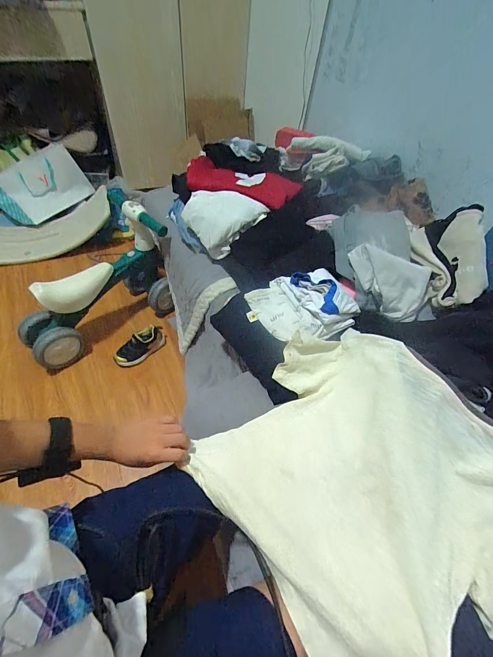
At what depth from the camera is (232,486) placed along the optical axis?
424 millimetres

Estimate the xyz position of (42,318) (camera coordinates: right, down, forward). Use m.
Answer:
(-0.698, -0.034, 1.023)

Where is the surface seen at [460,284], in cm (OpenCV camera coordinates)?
(48.9, -10.0, 68.0)

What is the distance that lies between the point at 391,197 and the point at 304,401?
0.68 metres

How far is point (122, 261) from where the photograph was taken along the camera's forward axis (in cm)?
109.3

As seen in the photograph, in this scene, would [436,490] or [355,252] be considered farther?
[355,252]

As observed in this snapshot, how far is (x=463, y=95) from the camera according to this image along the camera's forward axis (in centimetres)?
117.0

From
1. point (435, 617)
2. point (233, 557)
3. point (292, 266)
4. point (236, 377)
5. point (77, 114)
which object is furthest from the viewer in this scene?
point (77, 114)

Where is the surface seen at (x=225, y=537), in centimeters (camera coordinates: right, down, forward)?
(-3.3, 32.7, 46.7)

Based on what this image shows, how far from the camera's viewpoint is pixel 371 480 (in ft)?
1.39

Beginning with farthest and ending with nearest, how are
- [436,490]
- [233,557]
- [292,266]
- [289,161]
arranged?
[289,161] > [292,266] > [233,557] > [436,490]

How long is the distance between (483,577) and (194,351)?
793 millimetres

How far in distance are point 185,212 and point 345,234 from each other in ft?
1.40

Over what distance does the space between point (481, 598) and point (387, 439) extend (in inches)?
7.65

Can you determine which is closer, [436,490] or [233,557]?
[436,490]

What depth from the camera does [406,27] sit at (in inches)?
36.64

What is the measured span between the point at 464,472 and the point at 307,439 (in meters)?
0.22

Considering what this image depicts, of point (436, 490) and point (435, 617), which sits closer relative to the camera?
point (435, 617)

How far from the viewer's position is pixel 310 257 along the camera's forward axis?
77.5cm

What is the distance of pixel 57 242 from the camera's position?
1.49 metres

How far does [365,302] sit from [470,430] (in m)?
0.33

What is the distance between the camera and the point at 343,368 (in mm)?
566

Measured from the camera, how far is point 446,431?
43.1 cm
